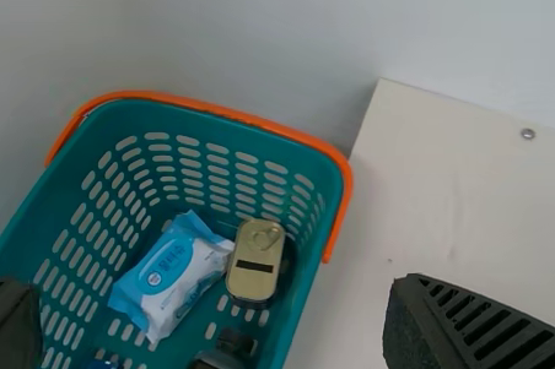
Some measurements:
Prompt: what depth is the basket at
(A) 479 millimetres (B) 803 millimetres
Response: A

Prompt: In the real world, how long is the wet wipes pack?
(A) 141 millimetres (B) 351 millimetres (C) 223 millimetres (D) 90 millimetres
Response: A

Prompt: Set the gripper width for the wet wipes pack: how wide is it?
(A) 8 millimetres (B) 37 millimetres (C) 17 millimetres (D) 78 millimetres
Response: D

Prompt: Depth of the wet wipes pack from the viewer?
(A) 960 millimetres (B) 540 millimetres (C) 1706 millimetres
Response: B

